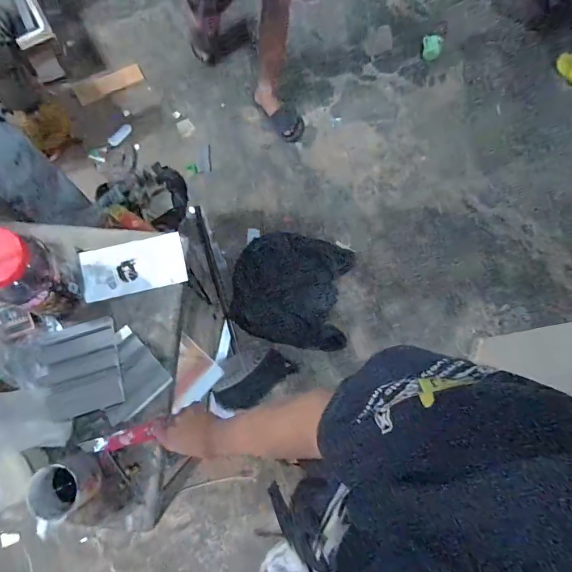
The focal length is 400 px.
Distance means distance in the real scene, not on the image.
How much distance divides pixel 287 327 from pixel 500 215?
951 mm

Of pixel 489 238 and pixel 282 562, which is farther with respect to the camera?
pixel 489 238

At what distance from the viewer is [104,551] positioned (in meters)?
1.240

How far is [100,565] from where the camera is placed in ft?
4.077

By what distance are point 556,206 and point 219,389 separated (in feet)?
4.474

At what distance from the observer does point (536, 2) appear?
168.3cm

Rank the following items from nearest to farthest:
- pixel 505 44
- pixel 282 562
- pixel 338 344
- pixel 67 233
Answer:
1. pixel 282 562
2. pixel 67 233
3. pixel 338 344
4. pixel 505 44

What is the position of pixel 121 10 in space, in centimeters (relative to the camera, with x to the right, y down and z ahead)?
(-67.8, -112.9, 160.8)

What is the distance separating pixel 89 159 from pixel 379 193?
112.4 centimetres

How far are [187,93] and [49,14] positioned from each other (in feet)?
2.291

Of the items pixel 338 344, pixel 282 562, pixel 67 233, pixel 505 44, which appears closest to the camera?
pixel 282 562

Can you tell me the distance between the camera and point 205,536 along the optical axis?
128.3 cm

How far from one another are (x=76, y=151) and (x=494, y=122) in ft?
5.377

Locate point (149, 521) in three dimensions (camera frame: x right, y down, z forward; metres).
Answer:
(-0.235, 0.405, 0.680)

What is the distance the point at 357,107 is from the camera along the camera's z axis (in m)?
1.617

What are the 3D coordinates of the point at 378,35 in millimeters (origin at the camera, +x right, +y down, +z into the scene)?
(364, -1002, 1656)

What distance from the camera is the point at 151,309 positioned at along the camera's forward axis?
0.753 meters

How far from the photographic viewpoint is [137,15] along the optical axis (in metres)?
1.600

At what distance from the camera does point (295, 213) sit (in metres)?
1.544

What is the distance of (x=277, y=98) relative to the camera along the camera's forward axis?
1519mm

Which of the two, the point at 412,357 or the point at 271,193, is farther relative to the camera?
the point at 271,193

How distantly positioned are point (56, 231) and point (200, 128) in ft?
3.469

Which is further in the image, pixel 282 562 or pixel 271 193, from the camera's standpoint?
pixel 271 193
